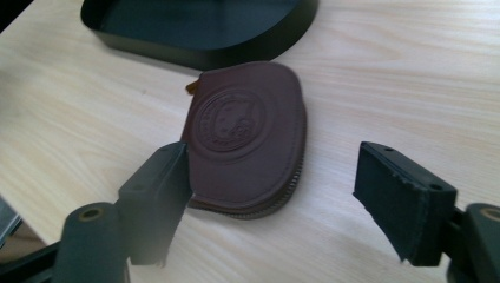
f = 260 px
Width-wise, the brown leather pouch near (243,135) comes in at 0.080 metres.
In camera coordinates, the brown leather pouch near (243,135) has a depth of 0.161 metres.
